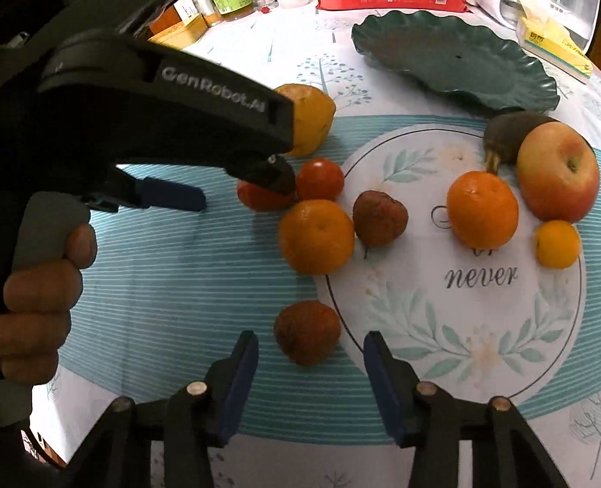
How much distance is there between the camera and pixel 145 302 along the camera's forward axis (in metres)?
0.173

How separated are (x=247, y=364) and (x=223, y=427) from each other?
3.4 cm

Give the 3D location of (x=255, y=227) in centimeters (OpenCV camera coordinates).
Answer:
(-2.9, -1.1, 17.4)

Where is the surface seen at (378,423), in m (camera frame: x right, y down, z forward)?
(0.041, 0.093, 0.112)

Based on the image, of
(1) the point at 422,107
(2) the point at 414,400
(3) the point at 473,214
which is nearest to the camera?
(2) the point at 414,400

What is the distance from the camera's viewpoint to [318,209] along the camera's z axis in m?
0.131

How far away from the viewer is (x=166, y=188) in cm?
15.6

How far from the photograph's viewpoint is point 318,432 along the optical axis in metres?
0.117

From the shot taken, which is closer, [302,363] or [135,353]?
[302,363]

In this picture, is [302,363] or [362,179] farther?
[362,179]

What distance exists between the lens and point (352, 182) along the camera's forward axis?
0.171 metres

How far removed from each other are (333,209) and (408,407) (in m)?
0.096

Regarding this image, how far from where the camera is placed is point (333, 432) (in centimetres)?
11.5

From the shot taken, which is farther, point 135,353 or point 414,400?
point 135,353

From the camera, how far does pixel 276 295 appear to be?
0.500 feet

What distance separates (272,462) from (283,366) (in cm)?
6.1

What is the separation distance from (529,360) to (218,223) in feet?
0.737

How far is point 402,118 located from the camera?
0.612 ft

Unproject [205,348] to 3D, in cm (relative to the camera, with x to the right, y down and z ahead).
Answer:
(-6.0, 6.4, 14.9)

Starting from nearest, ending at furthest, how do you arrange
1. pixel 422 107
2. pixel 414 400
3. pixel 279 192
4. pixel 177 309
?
pixel 414 400
pixel 279 192
pixel 177 309
pixel 422 107

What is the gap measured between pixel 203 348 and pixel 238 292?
43 mm

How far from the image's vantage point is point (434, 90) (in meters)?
0.195

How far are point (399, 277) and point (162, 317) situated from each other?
0.158 m
